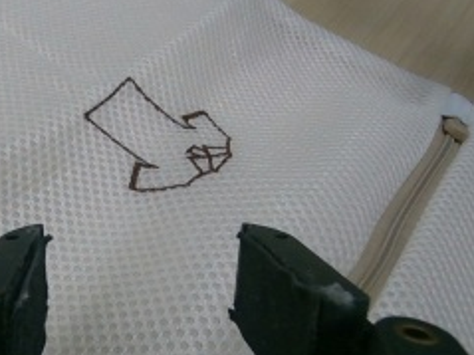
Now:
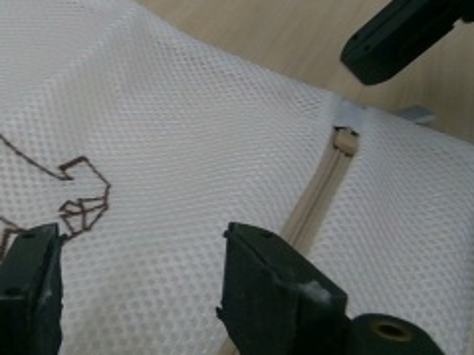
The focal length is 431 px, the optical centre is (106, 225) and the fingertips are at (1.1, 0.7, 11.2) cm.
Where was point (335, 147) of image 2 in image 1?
[444, 132]
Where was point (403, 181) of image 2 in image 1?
out of view
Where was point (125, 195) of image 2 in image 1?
[245, 148]
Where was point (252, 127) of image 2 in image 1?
[360, 106]
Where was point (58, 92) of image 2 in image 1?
[183, 50]
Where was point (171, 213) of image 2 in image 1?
[285, 167]
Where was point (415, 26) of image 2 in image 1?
out of view
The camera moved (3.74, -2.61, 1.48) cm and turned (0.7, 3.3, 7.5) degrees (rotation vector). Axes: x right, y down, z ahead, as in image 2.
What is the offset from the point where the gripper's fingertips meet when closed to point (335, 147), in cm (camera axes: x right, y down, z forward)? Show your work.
Match in image 1: (444, 132)
Lens distortion: small
Without the rotation = (444, 132) rotated by (-0.7, -3.3, -7.5) degrees = (391, 101)
Shift in x = 391 − 335 = 56 px
Pixels from centre = 391 − 106 = 285 px
Depth = (focal length × move right − pixels from centre × move ahead) / shift = (431 × 3.74 − 285 × 1.48) / 56 = (1611.94 − 421.8) / 56 = 1190.14 / 56 = 21.3 cm
Right of the camera = (x − centre x) × depth / focal length = (335 − 106) × 21.3 / 431 = 11.3 cm
Down from the camera = (y − centre y) × depth / focal length = (147 − 225) × 21.3 / 431 = -3.9 cm
From the fingertips = (right, down, depth) − fingertips = (11.3, -3.9, 21.3) − (1.1, 0.7, 11.2) = (10.2, -4.6, 10.1) cm
Would closing now pinch that exact spot? no
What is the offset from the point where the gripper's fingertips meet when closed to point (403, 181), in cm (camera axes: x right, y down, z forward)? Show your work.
Match in image 1: out of view, so can't triangulate
Depth by eye ≈ 19.9 cm
Right of the camera ≈ 13.9 cm
Down from the camera ≈ -2.0 cm
From the fingertips = (right, down, depth) − fingertips = (13.9, -2.0, 19.9) − (1.1, 0.7, 11.2) = (12.8, -2.7, 8.7) cm
Would closing now pinch that exact spot? no
